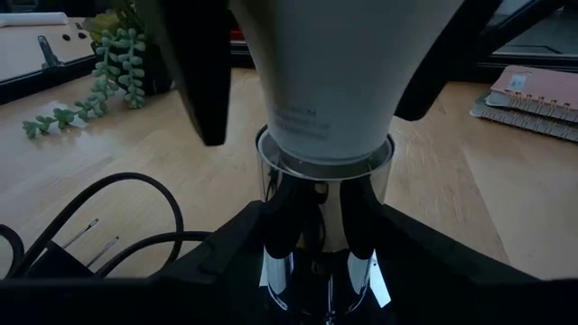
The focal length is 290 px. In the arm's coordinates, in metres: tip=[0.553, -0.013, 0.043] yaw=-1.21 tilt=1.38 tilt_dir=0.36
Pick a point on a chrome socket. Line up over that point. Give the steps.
Chrome socket: pixel (322, 212)
Going straight down, the gripper lands at: (312, 288)
Gap right in the image ≈ -0.002 m
Gap up in the image ≈ -0.019 m (measured parallel to the ground, though from here the point appears above the landing spot)
Image right, in the arm's axes = (cos(yaw), sin(yaw)) = (cos(-1.21), sin(-1.21)) = (0.353, -0.936)
Image up, in the arm's axes = (-sin(yaw), cos(yaw)) = (0.936, 0.353)
Move = gap right × image right + gap up × image up = -0.002 × (0.353, -0.936) + (-0.019) × (0.936, 0.353) = (-0.018, -0.005) m
Target = tip + move = (0.553, -0.013) + (-0.018, -0.005) = (0.535, -0.018) m
Distance to move = √((-0.018)² + (-0.005)²) = 0.019 m
Lined up before moving (within 0.02 m)? 0.019 < 0.02, so yes
